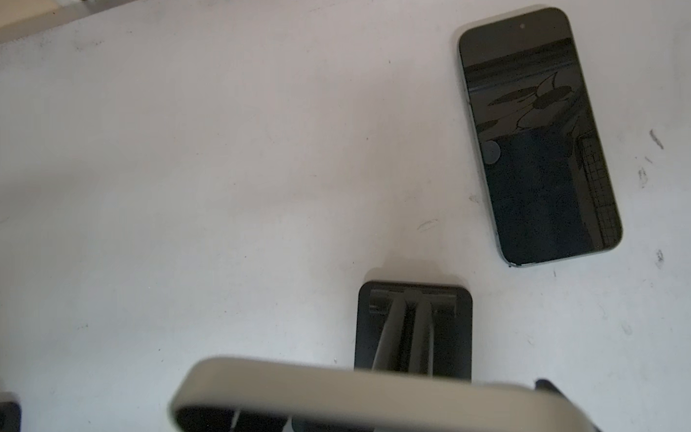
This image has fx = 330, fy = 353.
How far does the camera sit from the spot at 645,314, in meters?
Its depth is about 0.170 m.
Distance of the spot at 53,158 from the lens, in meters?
0.295 m or so.
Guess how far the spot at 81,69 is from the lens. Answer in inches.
About 11.9 in from the camera.
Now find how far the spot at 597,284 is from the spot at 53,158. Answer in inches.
approx 15.9 in
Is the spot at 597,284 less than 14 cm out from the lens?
no
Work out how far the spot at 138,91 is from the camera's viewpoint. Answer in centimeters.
Roughly 28.5 cm from the viewpoint.
